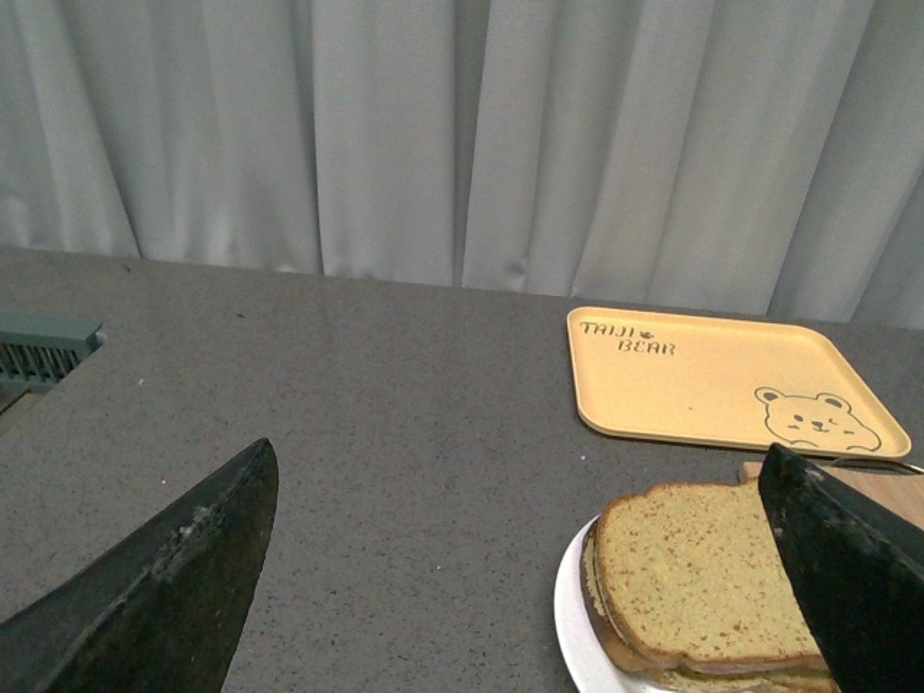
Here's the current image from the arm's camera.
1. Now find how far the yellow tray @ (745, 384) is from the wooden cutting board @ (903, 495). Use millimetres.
176 mm
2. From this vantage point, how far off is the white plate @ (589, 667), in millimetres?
319 mm
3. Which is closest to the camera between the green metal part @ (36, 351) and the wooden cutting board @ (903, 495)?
The wooden cutting board
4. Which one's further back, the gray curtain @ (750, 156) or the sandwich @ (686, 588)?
The gray curtain
